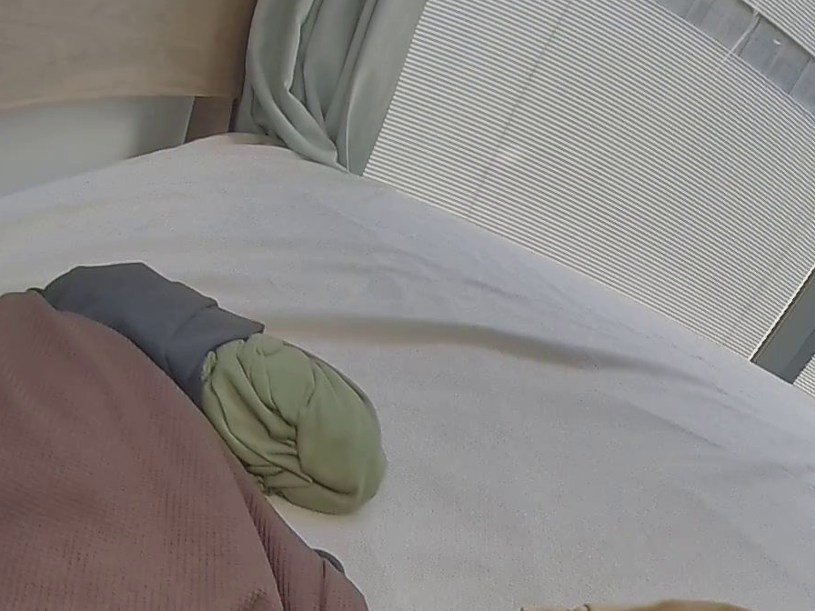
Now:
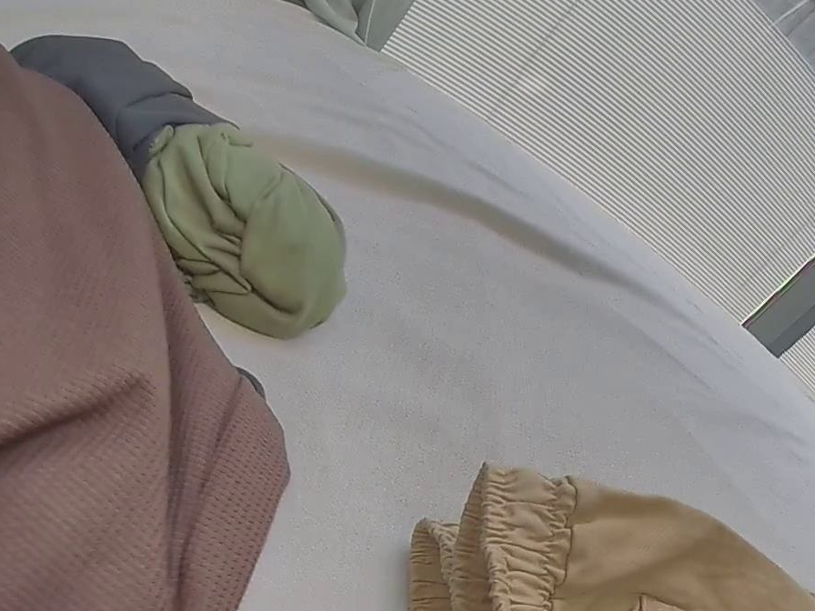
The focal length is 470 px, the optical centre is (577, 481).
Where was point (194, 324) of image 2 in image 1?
[277, 525]
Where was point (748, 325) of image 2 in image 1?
[759, 357]
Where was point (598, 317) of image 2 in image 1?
[606, 410]
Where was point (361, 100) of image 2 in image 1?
[357, 242]
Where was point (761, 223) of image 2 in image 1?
[749, 258]
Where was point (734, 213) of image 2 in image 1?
[721, 255]
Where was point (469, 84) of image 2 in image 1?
[451, 188]
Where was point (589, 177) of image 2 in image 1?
[579, 252]
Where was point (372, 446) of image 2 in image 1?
[433, 593]
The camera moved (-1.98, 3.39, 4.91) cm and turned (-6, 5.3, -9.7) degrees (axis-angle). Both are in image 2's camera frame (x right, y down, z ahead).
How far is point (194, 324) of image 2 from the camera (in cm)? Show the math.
Same point in image 1: (277, 525)
Lens distortion: too large to triangulate
Depth by eye ≈ 14.1 cm
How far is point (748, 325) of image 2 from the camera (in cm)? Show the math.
Same point in image 1: (759, 357)
Lens distortion: too large to triangulate
Depth by eye ≈ 138.5 cm
